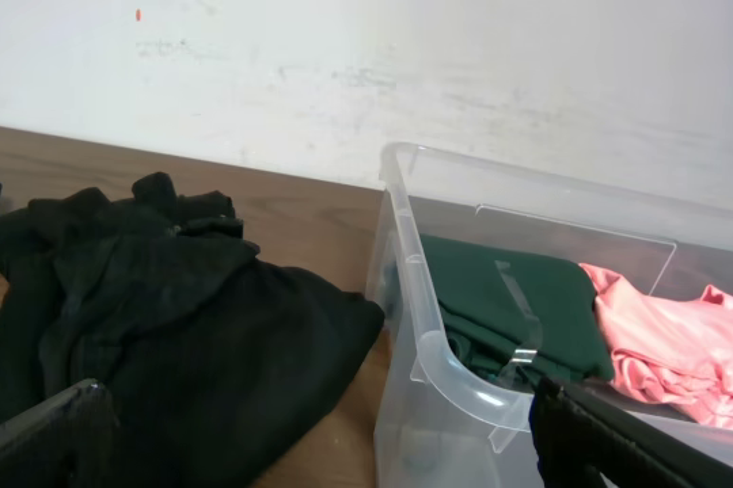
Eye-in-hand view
**Question:** Farther from the gripper's fingertips: the container located at (452, 427) or the pink garment located at (676, 339)?
**Answer:** The pink garment.

**Question:** Which horizontal direction in the frame leads the green garment located at (489, 324) to the pink garment located at (676, 339)?
**Answer:** Right.

**Question:** To end up at the container located at (452, 427), does the green garment located at (489, 324) have to move farther from the camera or closer to it?
**Answer:** Closer.

**Question:** Should the green garment located at (489, 324) go down or up in the frame in order to reach the container located at (452, 427)?
**Answer:** Down.

